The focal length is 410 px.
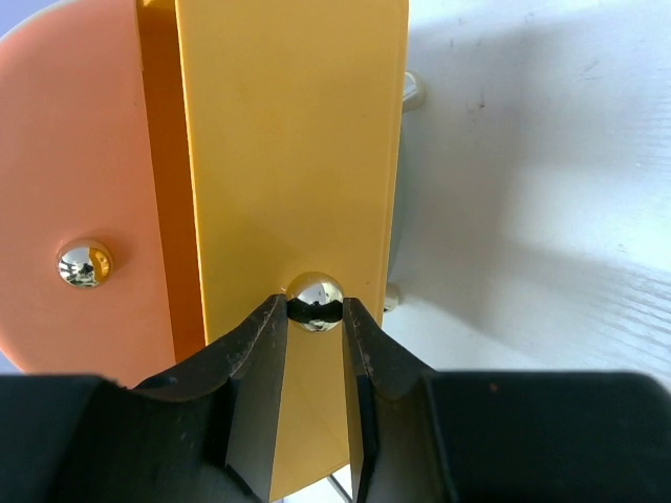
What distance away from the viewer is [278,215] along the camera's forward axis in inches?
5.83

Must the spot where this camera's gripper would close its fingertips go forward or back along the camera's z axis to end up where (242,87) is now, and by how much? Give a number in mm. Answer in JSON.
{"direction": "back", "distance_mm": 19}

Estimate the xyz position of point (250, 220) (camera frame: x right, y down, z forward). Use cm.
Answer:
(-2.9, -1.3, 14.5)

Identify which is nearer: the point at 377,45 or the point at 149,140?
the point at 377,45

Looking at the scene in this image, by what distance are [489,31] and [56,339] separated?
0.919 feet

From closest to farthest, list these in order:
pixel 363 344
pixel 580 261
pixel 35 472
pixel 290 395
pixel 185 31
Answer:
1. pixel 35 472
2. pixel 363 344
3. pixel 185 31
4. pixel 290 395
5. pixel 580 261

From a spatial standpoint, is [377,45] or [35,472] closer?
[35,472]

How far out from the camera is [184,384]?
0.070 metres

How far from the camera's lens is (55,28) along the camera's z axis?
162 millimetres

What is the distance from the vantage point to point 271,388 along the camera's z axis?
10.9 cm

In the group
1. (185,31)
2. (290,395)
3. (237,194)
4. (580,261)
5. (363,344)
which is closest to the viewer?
(363,344)

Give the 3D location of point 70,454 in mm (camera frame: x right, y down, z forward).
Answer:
(-21, 16, 32)

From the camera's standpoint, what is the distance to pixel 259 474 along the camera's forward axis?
95 millimetres

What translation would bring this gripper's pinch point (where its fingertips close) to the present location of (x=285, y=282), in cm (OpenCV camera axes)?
(-1.2, -0.7, 1.0)

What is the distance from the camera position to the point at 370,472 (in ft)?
0.223

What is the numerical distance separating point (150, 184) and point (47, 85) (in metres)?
0.055

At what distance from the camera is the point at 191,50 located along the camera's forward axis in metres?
0.121

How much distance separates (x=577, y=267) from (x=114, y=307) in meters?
0.236

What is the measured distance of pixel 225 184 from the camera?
0.137 m

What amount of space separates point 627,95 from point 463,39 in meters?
0.100

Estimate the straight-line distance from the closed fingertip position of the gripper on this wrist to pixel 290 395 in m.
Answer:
0.052

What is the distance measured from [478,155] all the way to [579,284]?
9.1 centimetres

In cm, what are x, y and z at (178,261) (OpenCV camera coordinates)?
(-7.9, 0.2, 21.2)

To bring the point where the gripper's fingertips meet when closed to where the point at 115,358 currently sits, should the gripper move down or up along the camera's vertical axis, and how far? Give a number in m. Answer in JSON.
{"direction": "down", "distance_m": 0.039}

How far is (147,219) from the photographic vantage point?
0.657 ft

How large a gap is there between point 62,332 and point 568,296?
0.847 feet

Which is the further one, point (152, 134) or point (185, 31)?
point (152, 134)
